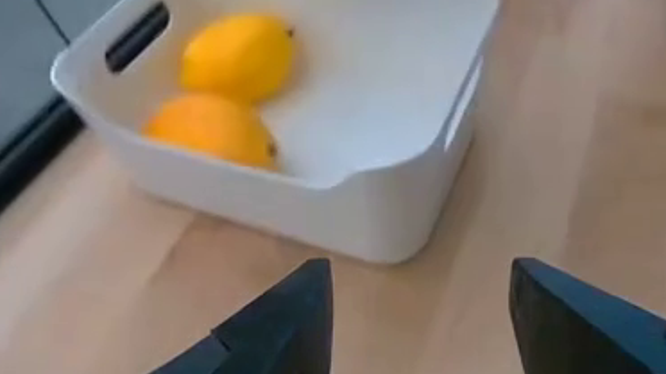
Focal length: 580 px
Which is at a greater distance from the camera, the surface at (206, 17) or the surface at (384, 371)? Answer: the surface at (206, 17)
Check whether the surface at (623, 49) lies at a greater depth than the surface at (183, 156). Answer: yes
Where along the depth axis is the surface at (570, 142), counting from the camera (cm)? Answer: 31.6 centimetres
